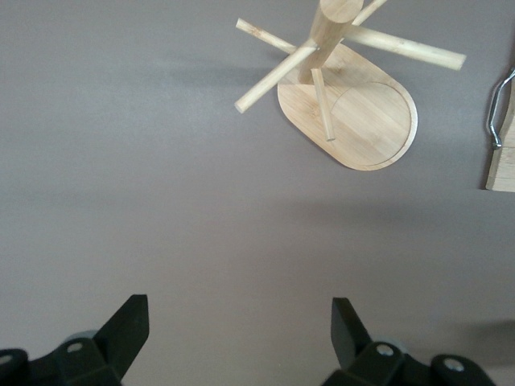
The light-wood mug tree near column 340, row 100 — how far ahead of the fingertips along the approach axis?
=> 0.305 m in the pointing direction.
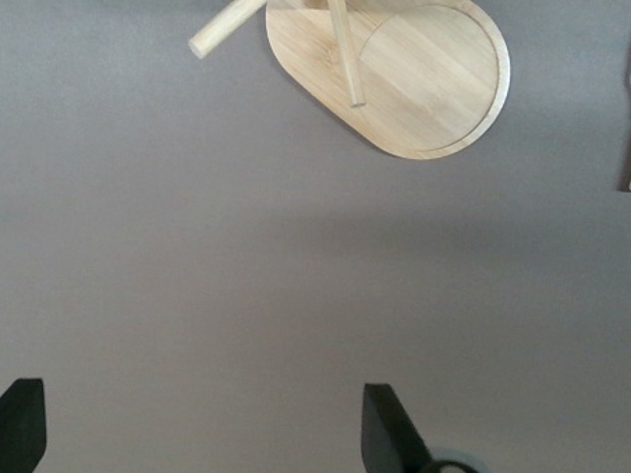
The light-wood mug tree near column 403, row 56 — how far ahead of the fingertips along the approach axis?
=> 0.303 m in the pointing direction.
